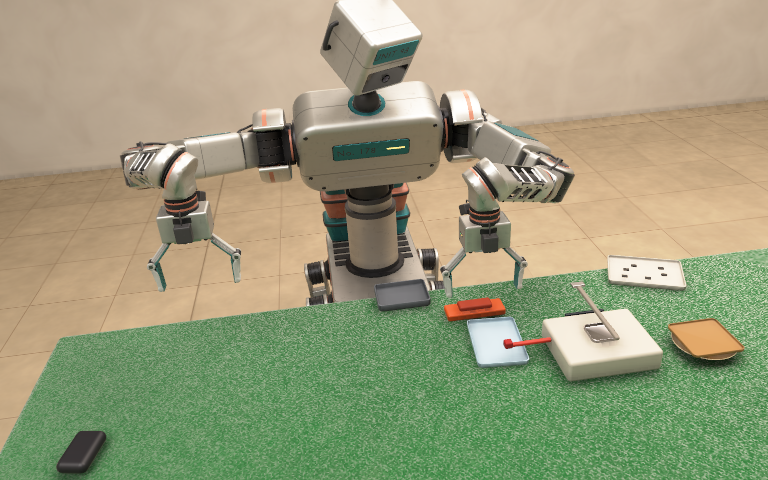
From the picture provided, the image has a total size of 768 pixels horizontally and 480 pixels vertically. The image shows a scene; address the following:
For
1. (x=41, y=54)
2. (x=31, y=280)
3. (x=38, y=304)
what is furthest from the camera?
(x=41, y=54)

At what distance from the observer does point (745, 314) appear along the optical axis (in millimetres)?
1453

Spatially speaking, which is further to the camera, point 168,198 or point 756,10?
point 756,10

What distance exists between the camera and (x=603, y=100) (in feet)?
16.049

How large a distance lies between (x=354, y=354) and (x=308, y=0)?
3439 mm

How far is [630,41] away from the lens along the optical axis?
4.701 metres

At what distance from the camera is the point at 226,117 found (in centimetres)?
456.1

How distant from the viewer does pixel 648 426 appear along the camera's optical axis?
1176 millimetres

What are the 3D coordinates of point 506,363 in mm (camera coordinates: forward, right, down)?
(1340, 259, 261)

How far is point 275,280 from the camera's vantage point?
312.0 cm

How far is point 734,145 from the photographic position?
428.9 centimetres

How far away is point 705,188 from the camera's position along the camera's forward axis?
3.735 meters

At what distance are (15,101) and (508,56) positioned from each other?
11.327 ft

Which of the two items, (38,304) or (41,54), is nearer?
(38,304)

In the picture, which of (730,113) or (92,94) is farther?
(730,113)

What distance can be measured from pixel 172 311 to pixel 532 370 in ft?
6.757

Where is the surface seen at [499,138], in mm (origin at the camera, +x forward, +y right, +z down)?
(1649, 300, -264)

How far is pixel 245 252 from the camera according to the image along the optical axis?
3388 millimetres

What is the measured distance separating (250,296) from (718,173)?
9.578ft

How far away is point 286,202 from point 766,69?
389.3 cm

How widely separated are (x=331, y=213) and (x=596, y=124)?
10.757ft

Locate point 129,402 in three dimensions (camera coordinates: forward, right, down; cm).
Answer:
(131.8, -52.9, 33.8)

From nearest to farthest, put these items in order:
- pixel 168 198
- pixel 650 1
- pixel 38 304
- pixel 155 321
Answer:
1. pixel 168 198
2. pixel 155 321
3. pixel 38 304
4. pixel 650 1
